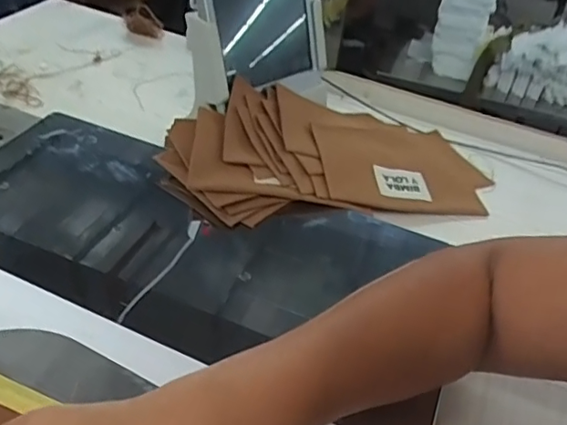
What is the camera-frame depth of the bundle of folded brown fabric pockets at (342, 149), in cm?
58.2
